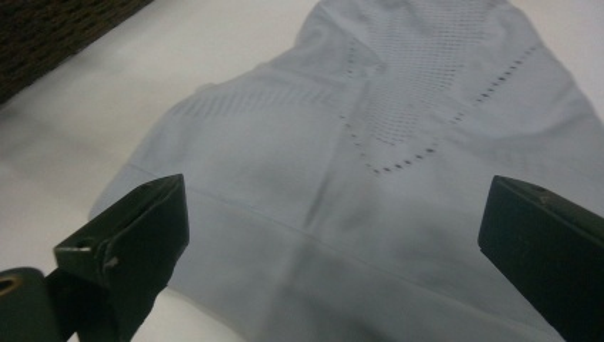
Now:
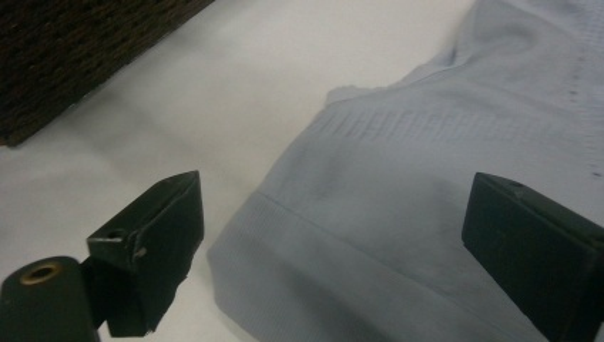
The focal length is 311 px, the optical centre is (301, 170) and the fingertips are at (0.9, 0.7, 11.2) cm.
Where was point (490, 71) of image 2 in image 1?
[288, 60]
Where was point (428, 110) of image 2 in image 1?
[248, 91]
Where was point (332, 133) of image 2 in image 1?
[183, 115]
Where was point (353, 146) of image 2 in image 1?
[199, 122]
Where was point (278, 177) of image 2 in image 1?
[142, 150]
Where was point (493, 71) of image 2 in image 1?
[290, 60]
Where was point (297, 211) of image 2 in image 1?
[156, 173]
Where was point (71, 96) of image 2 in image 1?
out of view
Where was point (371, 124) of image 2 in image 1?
[211, 106]
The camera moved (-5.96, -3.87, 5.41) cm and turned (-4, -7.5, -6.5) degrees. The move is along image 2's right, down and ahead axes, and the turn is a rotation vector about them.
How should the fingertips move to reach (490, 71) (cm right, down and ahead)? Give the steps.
Match in image 1: (288, 60)
Lens distortion: small
With the camera's turn undone = (288, 60) rotated by (4, 7.5, 6.5) degrees = (343, 36)
Parallax in x = 343 - 490 = -147 px
Pixels from centre = 343 - 301 = 42 px
Depth = (focal length · move right - pixels from centre · move ahead) / parallax = (311 · (-5.96) - 42 · 5.41) / (-147) = (-1853.56 - 227.22) / (-147) = -2080.78 / (-147) = 14.2 cm
Right of the camera = (x - centre x) · depth / focal length = (490 - 301) · 14.2 / 311 = 8.6 cm
Down from the camera = (y - centre y) · depth / focal length = (71 - 170) · 14.2 / 311 = -4.5 cm
From the fingertips = (right, down, depth) - fingertips = (8.6, -4.5, 14.2) - (0.9, 0.7, 11.2) = (7.7, -5.2, 3.0) cm
Would closing now pinch that exact spot? no
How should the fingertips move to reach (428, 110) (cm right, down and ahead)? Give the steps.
Match in image 1: (248, 91)
Lens distortion: small
With the camera's turn undone = (248, 91) rotated by (4, 7.5, 6.5) degrees = (299, 65)
Parallax in x = 299 - 428 = -129 px
Pixels from centre = 299 - 301 = -2 px
Depth = (focal length · move right - pixels from centre · move ahead) / parallax = (311 · (-5.96) - (-2) · 5.41) / (-129) = (-1853.56 - (-10.82)) / (-129) = -1842.74 / (-129) = 14.3 cm
Right of the camera = (x - centre x) · depth / focal length = (428 - 301) · 14.3 / 311 = 5.8 cm
Down from the camera = (y - centre y) · depth / focal length = (110 - 170) · 14.3 / 311 = -2.8 cm
From the fingertips = (right, down, depth) - fingertips = (5.8, -2.8, 14.3) - (0.9, 0.7, 11.2) = (4.9, -3.5, 3.1) cm
Would closing now pinch that exact spot? no
